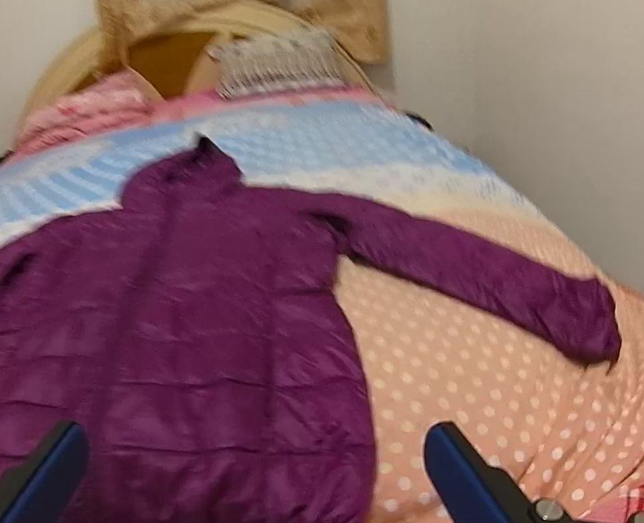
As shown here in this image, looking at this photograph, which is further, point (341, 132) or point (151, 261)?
point (341, 132)

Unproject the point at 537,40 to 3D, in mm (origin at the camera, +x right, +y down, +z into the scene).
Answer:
(934, -930, 1318)

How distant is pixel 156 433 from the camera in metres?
0.242

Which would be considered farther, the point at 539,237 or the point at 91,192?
the point at 91,192

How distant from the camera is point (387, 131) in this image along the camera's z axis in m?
0.999

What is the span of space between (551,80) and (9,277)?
71.73 inches

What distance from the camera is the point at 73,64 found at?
154.9 centimetres

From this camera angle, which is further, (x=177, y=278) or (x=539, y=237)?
(x=539, y=237)

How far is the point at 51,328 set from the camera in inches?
13.20

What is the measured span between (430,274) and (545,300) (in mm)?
128

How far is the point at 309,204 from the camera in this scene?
53.4cm

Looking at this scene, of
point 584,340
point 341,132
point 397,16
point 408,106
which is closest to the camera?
point 584,340

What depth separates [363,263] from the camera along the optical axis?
1.502 feet

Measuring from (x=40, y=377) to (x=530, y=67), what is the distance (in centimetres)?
190.0

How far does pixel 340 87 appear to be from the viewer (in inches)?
63.34

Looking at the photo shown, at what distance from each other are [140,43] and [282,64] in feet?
2.294

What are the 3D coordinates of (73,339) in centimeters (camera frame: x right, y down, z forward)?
(-23.3, 7.0, 32.3)

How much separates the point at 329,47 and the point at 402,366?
172.9 cm

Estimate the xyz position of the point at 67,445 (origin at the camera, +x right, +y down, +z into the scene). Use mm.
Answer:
(-64, 46, 79)

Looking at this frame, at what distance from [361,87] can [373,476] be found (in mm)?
1760

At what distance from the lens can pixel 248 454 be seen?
24.0 centimetres

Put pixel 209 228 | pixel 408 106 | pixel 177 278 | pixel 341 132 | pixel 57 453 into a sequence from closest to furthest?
pixel 57 453, pixel 177 278, pixel 209 228, pixel 341 132, pixel 408 106

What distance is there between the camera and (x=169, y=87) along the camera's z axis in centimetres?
172.6
